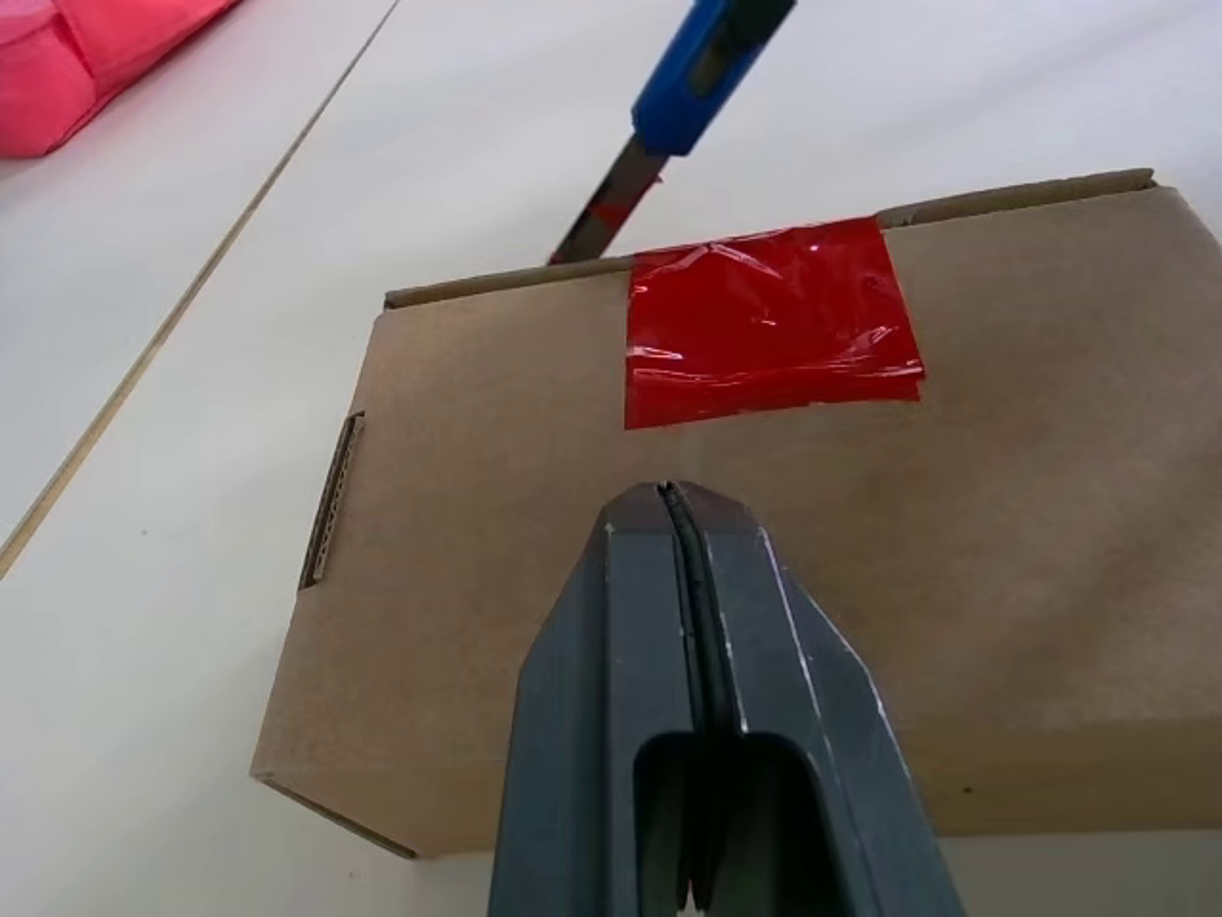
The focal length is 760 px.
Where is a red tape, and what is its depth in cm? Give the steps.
Position in the image: (791, 316)
Edge pixels: (629, 335), (905, 307)
Size in the image = √((905 - 629)² + (335 - 307)²) = 277 px
True size ≈ 4.4 cm
Distance from the camera = focal length × true size / size in the image = 760 × 4.4 / 277 = 12.1 cm
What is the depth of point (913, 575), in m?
0.091
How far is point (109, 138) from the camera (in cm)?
42.0
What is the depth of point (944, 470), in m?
0.098
